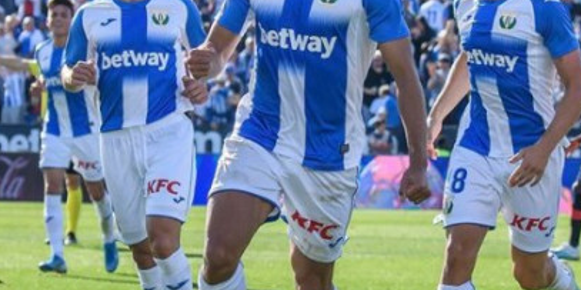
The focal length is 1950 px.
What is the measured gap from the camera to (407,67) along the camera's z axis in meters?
9.60

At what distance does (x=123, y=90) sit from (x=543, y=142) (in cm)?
344

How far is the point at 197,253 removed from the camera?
22190 millimetres

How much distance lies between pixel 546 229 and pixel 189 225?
1723 centimetres

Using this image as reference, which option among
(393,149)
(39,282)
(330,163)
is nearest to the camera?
(330,163)

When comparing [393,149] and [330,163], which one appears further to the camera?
[393,149]

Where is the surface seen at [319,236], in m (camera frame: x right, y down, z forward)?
(0.14, 0.46, 9.73)

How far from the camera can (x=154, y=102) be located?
12854 millimetres

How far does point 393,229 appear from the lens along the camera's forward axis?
28.1 metres

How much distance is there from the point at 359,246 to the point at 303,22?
47.6ft

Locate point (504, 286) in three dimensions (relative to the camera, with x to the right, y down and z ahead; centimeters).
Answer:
(197, 130, 1796)

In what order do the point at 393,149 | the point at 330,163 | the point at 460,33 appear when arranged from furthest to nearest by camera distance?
the point at 393,149 > the point at 460,33 > the point at 330,163

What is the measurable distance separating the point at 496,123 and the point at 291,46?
2.07 m

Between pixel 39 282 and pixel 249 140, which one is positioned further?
pixel 39 282

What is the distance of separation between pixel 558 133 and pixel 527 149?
0.63 ft

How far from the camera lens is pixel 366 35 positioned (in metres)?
9.76

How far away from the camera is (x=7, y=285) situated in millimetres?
18023

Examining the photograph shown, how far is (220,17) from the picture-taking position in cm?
994

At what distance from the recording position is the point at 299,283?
32.7ft

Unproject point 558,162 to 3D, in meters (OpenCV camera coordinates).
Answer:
(1.55, 0.10, 11.29)

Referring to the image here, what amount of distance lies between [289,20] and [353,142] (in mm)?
689

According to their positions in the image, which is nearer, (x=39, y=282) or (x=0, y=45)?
(x=39, y=282)

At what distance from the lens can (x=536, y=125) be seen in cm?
1133
